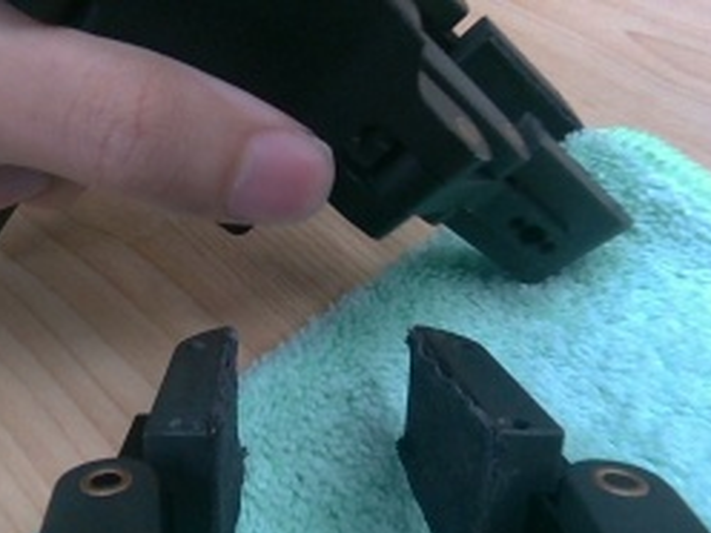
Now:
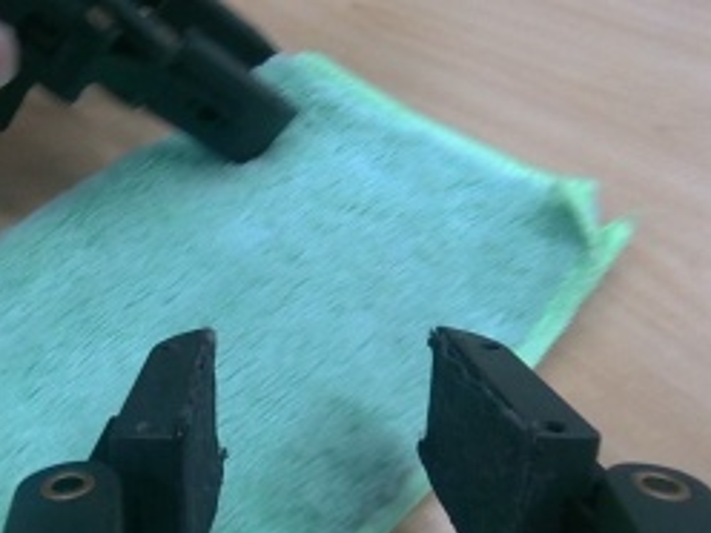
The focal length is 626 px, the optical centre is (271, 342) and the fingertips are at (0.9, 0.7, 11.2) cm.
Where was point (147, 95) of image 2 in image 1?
[455, 214]
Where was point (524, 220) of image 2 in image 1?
out of view
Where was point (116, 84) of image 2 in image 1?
[433, 209]
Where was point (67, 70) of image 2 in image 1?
[391, 200]
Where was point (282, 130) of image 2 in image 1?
[601, 243]
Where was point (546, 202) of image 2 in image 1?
out of view
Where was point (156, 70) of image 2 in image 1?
[487, 187]
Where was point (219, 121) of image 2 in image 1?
[543, 244]
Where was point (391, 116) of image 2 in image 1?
out of view
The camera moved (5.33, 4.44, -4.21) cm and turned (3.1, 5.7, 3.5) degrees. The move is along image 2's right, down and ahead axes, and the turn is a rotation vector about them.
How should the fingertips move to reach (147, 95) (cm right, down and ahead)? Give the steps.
In image 1: (455, 214)
Lens distortion: small
Corrected for the turn = (455, 214) rotated by (-3.1, -5.7, -3.5) degrees = (381, 243)
Shift in x = 381 - 147 = 234 px
Pixels from centre = 381 - 271 = 110 px
Depth = (focal length × move right - pixels from centre × move ahead) / shift = (626 × 5.33 - 110 × (-4.21)) / 234 = (3336.58 - (-463.1)) / 234 = 3799.68 / 234 = 16.2 cm
Right of the camera = (x - centre x) × depth / focal length = (147 - 271) × 16.2 / 626 = -3.2 cm
Down from the camera = (y - centre y) × depth / focal length = (95 - 342) × 16.2 / 626 = -6.4 cm
From the fingertips = (right, down, depth) - fingertips = (-3.2, -6.4, 16.2) - (0.9, 0.7, 11.2) = (-4.1, -7.1, 5.0) cm
Between the fingers? no
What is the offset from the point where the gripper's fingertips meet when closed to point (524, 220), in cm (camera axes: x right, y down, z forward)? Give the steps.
In image 1: out of view, so can't triangulate
Estimated depth ≈ 16.4 cm
Right of the camera = (x - centre x) × depth / focal length = (524 - 271) × 16.4 / 626 = 6.6 cm
Down from the camera = (y - centre y) × depth / focal length = (220 - 342) × 16.4 / 626 = -3.2 cm
From the fingertips = (right, down, depth) - fingertips = (6.6, -3.2, 16.4) - (0.9, 0.7, 11.2) = (5.7, -3.9, 5.2) cm
Between the fingers? no
